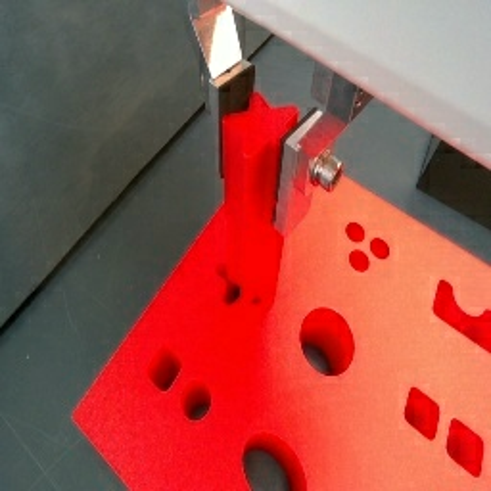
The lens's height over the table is 23 centimetres.
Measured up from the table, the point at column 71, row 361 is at 0 centimetres.
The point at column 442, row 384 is 5 centimetres above the table.
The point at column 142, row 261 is 0 centimetres above the table.
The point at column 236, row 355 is 5 centimetres above the table.
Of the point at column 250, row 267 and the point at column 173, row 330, the point at column 250, row 267 is higher.
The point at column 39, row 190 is 4 centimetres above the table.
